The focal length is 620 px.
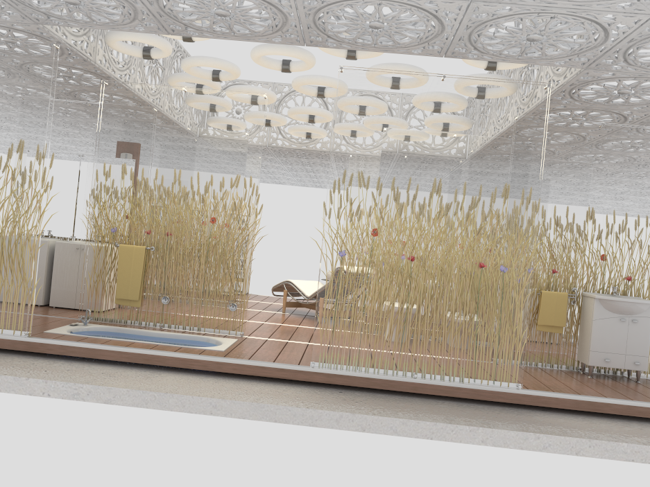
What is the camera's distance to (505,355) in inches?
204

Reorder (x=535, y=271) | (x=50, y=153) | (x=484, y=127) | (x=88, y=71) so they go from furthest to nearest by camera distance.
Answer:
1. (x=50, y=153)
2. (x=88, y=71)
3. (x=535, y=271)
4. (x=484, y=127)

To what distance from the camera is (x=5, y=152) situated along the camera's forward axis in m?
5.40

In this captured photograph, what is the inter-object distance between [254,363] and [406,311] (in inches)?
54.5

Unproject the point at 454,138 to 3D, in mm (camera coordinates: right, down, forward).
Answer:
(1096, -890, 5223)

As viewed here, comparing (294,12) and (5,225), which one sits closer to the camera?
(294,12)

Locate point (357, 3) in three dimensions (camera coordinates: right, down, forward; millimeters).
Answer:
(232, -1706, 4368)

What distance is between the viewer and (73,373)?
16.3 ft

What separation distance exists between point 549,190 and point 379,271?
2.34 metres

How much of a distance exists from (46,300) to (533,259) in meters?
5.63

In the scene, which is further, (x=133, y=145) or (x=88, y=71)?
(x=88, y=71)

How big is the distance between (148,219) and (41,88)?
1.75 m

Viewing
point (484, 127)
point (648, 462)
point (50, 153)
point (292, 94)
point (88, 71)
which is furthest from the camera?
point (292, 94)

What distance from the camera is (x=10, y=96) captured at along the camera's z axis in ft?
17.7

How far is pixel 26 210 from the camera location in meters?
5.39

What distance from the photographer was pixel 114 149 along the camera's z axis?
6627 millimetres

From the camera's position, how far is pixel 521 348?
518 centimetres

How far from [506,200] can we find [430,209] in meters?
0.65

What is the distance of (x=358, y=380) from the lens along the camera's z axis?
526cm

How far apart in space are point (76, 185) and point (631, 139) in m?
6.56

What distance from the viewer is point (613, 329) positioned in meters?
6.07

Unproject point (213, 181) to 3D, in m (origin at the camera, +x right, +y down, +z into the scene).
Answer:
(-1.19, -0.66, 6.57)

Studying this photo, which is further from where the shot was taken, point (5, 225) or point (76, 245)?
point (76, 245)
